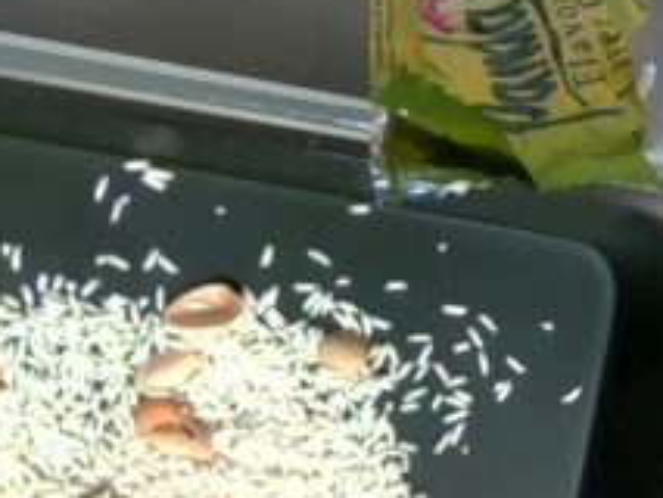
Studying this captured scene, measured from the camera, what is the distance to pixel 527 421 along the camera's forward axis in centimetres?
27.3

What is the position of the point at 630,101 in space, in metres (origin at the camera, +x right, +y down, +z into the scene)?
(0.047, -0.023, 0.153)

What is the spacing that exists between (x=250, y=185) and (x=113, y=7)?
2.17 inches

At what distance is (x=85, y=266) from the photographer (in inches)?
10.29

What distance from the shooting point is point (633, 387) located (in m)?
0.265

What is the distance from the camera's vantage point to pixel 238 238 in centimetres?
26.4

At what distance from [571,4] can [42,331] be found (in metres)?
0.157

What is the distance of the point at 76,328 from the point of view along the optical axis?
26.1 cm

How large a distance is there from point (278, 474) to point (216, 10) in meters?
0.120

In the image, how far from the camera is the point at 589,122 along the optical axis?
0.153 m

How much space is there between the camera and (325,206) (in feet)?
0.872

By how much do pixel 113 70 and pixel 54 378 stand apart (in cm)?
11.4

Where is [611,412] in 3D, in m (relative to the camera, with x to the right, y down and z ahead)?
(0.077, 0.045, 0.271)

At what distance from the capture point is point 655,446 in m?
0.253

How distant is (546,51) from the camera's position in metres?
0.166

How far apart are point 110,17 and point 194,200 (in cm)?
5.0

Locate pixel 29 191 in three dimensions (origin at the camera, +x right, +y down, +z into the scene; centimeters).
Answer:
(-7.4, -1.4, 26.0)

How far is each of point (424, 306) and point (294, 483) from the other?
0.190ft
